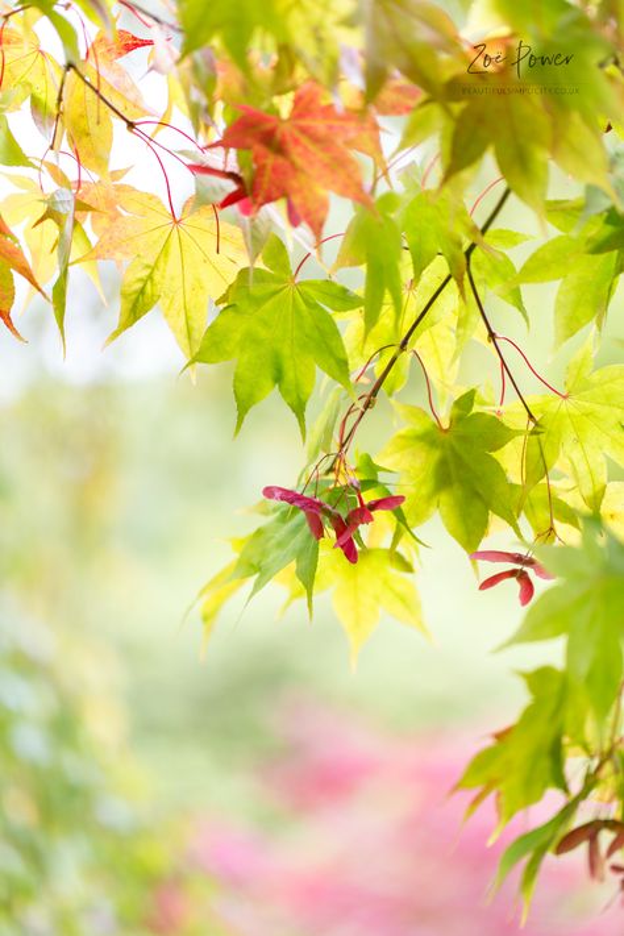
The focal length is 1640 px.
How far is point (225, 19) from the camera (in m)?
0.52
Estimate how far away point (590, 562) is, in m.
0.57
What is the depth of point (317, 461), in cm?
69.5
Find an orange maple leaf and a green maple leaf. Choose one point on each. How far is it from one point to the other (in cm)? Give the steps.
Orange maple leaf: pixel (306, 154), depth ≈ 57.8 cm
Green maple leaf: pixel (279, 333), depth ≈ 66.2 cm
Offset in the image plane ≈ 5.7 cm
Depth offset = 66.2 - 57.8 = 8.4 cm
Total distance = √(offset in the image plane² + depth offset²) = √(5.7² + 8.4²) = 10.2 cm
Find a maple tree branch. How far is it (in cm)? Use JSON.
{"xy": [415, 327], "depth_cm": 64.7}
